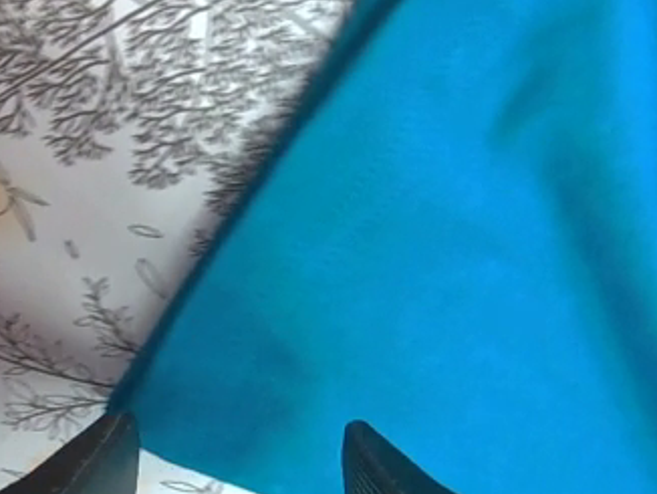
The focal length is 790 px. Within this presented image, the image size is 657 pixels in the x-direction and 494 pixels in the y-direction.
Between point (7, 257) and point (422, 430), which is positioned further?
point (422, 430)

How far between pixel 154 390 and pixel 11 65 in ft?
0.22

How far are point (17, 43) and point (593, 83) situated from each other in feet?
0.34

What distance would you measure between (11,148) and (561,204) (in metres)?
0.11

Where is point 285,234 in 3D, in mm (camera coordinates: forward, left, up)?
(154, 9, 2)

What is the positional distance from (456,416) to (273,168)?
0.233 feet

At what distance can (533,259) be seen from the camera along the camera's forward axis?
0.17 m

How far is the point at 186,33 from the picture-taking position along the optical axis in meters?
0.14

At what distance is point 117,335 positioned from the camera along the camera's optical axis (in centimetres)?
15.4

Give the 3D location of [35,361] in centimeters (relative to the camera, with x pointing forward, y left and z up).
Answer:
(15.2, 5.9, -2.3)

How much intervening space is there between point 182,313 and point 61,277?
0.080ft

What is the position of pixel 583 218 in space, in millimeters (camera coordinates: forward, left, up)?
(167, -51, 5)

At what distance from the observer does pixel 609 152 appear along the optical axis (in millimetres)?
163

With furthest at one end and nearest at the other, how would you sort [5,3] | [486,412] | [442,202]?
[486,412]
[442,202]
[5,3]

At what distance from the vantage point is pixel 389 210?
15.7cm

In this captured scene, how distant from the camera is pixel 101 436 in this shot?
124 millimetres

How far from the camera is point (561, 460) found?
0.618ft

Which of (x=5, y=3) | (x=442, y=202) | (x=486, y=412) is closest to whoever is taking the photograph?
(x=5, y=3)

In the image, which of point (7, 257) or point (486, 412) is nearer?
point (7, 257)

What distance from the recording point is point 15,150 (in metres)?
0.14

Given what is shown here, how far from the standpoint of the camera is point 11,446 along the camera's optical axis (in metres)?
0.16

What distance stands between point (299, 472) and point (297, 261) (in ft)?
0.17

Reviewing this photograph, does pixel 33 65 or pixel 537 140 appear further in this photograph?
pixel 537 140
